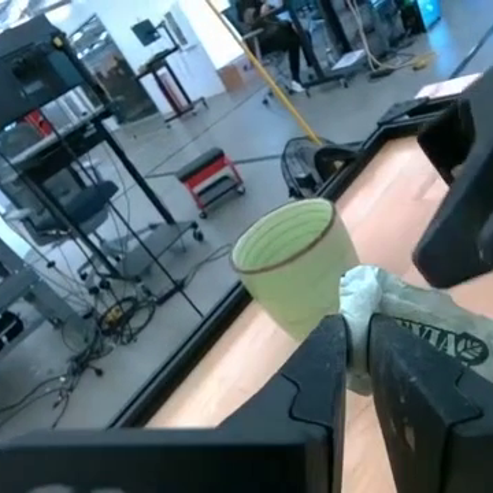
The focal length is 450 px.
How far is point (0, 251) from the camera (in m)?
2.340
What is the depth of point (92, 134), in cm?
262.8
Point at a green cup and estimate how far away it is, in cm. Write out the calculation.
Position in the image: (278, 266)
Endpoints: (257, 299), (345, 227)
Apparent span = sqrt((345 - 257)^2 + (299 - 227)^2) = 114 px
Real span ≈ 8.0 cm
Depth = focal length * real span / apparent span = 450 * 8.0 / 114 = 31.6 cm
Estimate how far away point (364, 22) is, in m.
4.982
